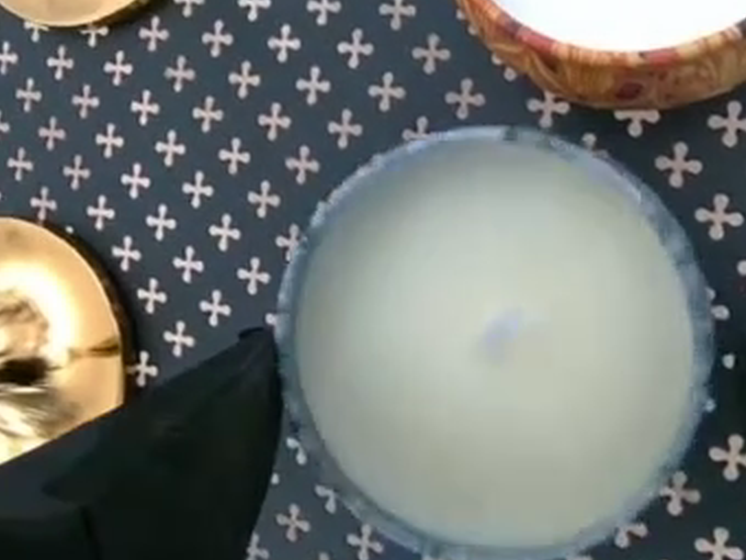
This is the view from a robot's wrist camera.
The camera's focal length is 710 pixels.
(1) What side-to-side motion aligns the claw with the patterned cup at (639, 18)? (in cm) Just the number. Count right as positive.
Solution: 1.4
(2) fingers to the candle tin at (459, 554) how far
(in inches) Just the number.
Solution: 1.2
